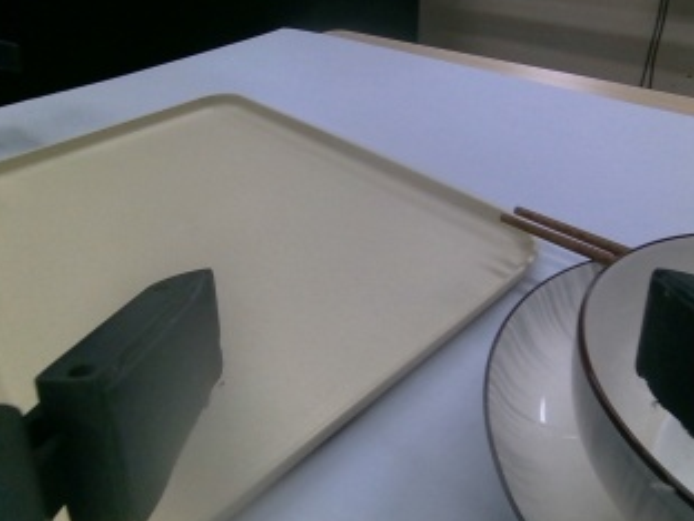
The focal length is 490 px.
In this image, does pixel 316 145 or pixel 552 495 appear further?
pixel 316 145

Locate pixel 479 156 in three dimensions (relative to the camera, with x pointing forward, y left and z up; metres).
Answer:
(0.361, -0.101, 0.079)

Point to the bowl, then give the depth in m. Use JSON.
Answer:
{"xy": [628, 328], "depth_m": 0.142}

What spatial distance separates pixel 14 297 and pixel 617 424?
1.011 ft

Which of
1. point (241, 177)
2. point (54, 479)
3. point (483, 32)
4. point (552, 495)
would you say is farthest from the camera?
point (483, 32)

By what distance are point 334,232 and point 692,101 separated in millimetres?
404

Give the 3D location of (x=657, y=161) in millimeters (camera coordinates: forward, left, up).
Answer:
(331, -224, 72)

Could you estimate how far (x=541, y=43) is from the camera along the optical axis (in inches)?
54.79

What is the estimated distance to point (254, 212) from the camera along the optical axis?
329mm

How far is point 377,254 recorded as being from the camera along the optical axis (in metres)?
0.28

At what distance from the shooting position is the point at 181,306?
3.17 inches

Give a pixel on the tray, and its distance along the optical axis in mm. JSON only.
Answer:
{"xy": [250, 241], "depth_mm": 304}

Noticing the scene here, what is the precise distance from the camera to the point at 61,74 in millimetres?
719

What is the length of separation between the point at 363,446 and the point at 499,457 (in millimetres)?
60

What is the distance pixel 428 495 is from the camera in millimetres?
172

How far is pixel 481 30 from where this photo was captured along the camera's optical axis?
152.6 centimetres

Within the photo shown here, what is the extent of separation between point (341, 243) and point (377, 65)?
0.34 m

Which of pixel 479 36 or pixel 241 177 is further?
pixel 479 36

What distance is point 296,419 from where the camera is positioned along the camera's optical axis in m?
0.20
